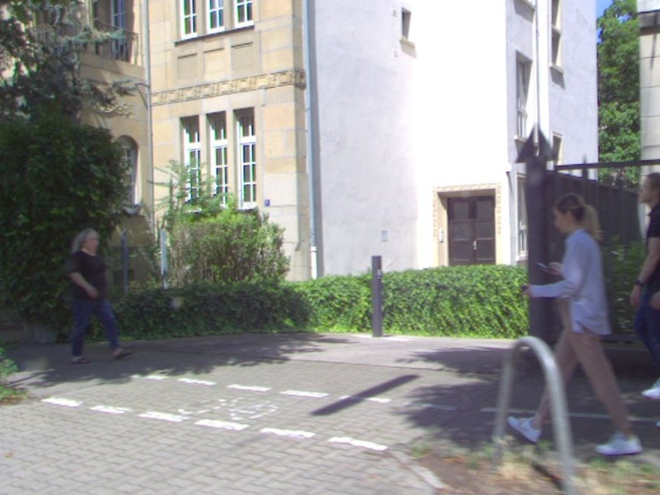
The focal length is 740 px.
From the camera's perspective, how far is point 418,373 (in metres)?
7.85

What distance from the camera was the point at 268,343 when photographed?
35.8ft

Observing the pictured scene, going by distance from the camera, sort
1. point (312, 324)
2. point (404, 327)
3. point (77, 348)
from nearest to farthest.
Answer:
point (77, 348), point (312, 324), point (404, 327)

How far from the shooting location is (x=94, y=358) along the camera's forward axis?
1002 cm

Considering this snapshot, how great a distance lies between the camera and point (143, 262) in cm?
1857

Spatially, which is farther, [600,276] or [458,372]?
[458,372]

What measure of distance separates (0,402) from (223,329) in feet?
16.3

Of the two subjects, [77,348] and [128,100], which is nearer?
[77,348]

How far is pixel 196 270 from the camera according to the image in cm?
1600

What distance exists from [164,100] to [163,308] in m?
7.97

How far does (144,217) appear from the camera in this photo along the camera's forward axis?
61.3ft

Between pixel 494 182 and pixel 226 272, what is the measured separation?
8.06 metres

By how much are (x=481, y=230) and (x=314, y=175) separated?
26.7 ft

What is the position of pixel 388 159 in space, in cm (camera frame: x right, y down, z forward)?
(161, -228, 1977)

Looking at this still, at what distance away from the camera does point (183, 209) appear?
16.7 metres

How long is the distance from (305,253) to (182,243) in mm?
2657

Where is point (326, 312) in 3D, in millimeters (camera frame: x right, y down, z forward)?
(-43, 1115, 13270)

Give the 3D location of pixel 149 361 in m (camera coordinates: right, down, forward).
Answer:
(-2.22, 1.37, 9.45)

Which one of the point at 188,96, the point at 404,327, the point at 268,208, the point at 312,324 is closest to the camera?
the point at 312,324

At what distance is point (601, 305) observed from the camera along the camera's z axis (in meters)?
4.55

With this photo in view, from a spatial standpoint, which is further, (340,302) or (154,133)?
(154,133)

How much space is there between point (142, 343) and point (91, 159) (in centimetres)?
269

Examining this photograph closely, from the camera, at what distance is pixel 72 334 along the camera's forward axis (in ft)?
31.6
